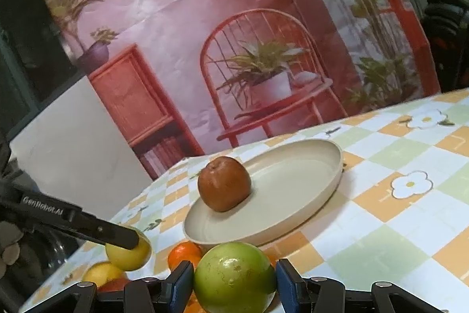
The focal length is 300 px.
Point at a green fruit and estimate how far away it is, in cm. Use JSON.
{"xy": [233, 281], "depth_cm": 12.6}
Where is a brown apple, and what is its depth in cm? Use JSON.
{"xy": [225, 179], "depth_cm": 34.5}
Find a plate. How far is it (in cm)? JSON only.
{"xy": [295, 178], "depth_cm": 34.4}
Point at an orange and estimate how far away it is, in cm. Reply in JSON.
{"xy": [185, 251], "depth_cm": 27.1}
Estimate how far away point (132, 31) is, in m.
0.835
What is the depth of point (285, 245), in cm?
25.3
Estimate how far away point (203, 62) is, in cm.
90.3
